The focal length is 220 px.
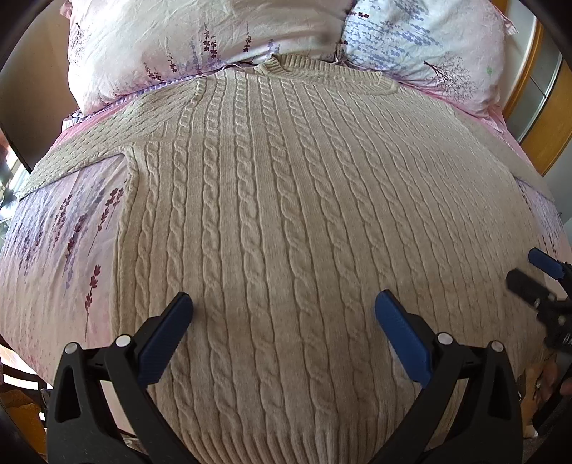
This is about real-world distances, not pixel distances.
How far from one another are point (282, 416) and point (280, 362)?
1.21 inches

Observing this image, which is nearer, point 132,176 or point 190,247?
point 190,247

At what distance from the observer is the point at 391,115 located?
0.221 meters

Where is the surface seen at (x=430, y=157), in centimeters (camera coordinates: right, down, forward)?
(15.4, -8.0, 18.4)

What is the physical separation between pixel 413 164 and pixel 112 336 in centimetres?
28.0

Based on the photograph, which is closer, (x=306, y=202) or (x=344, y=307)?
(x=344, y=307)

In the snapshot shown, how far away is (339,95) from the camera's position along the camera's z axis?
0.236 meters

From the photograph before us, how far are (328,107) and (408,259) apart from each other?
183 mm

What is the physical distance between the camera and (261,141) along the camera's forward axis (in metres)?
0.172

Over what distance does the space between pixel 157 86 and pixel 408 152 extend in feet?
1.289

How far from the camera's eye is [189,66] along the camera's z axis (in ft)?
0.799

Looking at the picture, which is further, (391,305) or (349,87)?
(349,87)

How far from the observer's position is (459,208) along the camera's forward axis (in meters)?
0.153

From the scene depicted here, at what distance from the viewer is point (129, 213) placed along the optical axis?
0.134 metres

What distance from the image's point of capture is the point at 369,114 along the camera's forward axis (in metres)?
0.214

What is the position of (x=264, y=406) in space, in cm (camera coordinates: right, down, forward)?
(-1.0, 8.7, 8.5)

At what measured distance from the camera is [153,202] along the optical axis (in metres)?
0.143
